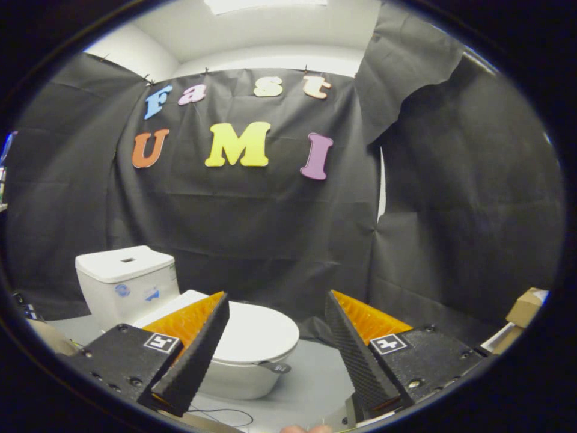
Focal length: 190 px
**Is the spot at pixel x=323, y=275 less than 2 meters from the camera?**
yes

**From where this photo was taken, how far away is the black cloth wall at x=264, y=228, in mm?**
1069 millimeters

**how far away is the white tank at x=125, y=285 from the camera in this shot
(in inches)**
14.1 inches

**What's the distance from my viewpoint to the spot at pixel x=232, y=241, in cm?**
107.5 centimeters

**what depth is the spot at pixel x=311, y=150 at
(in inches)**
40.3 inches

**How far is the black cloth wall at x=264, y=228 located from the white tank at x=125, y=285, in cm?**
79.3 centimeters

